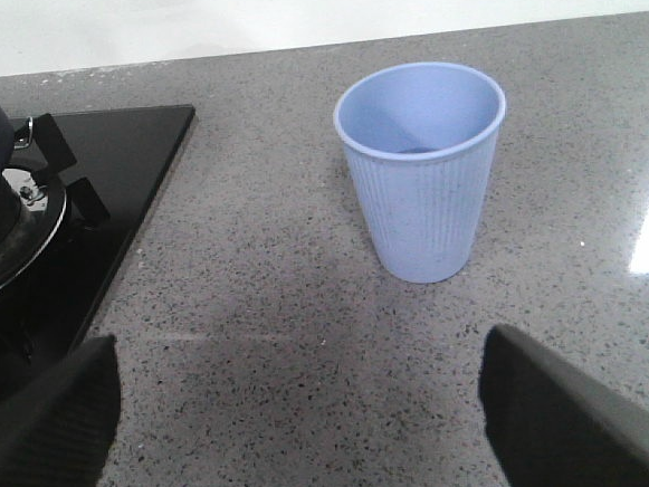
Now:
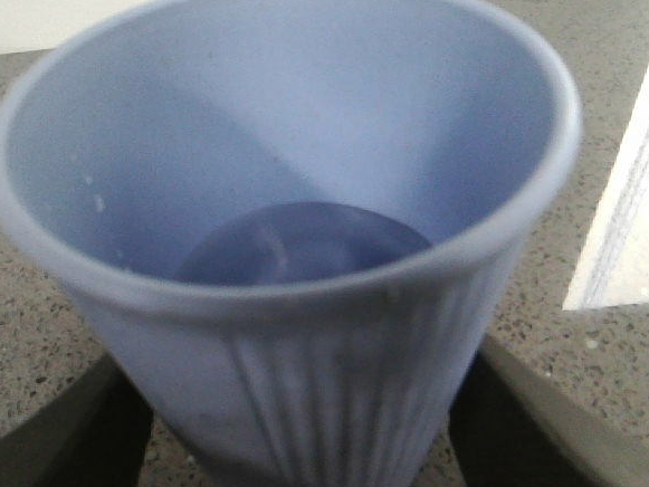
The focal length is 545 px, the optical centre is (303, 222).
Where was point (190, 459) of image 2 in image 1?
on the gripper
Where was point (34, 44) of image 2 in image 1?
[264, 44]
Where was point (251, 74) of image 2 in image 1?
[425, 90]
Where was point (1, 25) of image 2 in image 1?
[246, 32]
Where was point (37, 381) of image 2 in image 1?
[308, 220]
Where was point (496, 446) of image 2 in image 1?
on the gripper
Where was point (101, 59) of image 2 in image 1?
[376, 86]
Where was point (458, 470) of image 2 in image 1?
on the gripper
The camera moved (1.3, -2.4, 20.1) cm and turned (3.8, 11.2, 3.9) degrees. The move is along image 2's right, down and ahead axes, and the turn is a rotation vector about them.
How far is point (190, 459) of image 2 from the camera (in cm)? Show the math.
Match in image 1: it moves with the camera, so can't triangulate
Depth by eye ≈ 8.3 cm
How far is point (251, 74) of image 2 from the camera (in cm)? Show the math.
Match in image 1: (425, 90)
Lens distortion: small
With the camera's turn undone = (425, 90) rotated by (-3.8, -11.2, -3.9) degrees = (308, 126)
Disparity in x = 308 − 251 = 57 px
Pixels from centre = 308 − 303 = 5 px
Depth = (focal length × move right − pixels from centre × move ahead) / disparity = (545 × 1.3 − 5 × 20.1) / 57 = (708.5 − 100.5) / 57 = 608 / 57 = 10.7 cm
